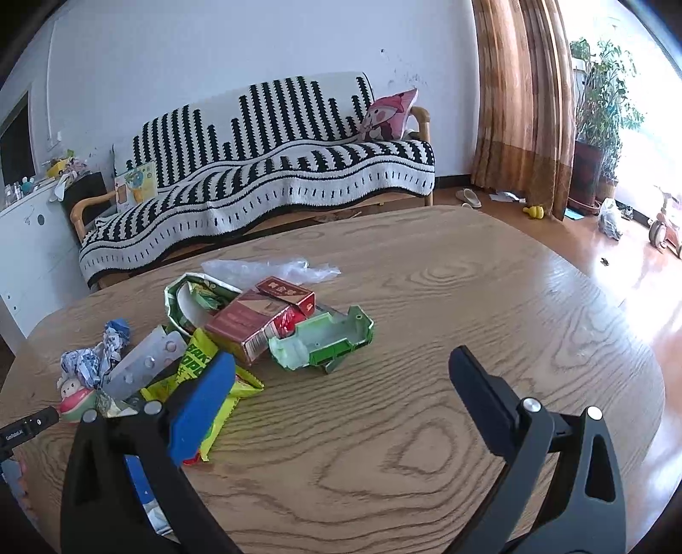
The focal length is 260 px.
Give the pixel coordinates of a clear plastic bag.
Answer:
(269, 268)

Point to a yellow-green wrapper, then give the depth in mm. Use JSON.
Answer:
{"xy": [195, 359], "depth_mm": 169}

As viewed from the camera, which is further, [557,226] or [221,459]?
[557,226]

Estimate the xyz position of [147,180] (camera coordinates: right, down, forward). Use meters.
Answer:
(-1.068, -0.542, 1.062)

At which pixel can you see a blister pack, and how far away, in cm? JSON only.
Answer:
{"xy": [144, 361], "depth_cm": 18.6}

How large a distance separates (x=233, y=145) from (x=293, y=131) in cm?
32.9

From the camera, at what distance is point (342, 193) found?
3.068ft

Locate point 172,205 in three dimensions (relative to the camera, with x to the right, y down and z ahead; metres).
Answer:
(-0.631, -0.276, 0.799)

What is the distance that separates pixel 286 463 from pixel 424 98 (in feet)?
6.836

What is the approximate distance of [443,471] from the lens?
12.7cm

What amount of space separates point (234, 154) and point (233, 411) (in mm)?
1346

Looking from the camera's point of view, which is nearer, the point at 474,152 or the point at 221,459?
the point at 221,459

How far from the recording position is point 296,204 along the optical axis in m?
0.905

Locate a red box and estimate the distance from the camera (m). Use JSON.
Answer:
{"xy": [256, 320], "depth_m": 0.207}

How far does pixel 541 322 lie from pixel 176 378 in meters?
0.336

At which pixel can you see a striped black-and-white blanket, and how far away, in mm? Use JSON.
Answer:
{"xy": [264, 170], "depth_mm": 870}

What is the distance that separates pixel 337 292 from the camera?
0.978 ft

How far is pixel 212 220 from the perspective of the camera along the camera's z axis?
82.8 cm

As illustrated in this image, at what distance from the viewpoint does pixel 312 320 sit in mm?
209

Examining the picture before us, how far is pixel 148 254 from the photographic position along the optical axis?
81.2 centimetres

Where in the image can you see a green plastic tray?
[323,341]

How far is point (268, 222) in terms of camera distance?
91.5 cm

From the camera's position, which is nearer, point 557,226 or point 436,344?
point 436,344
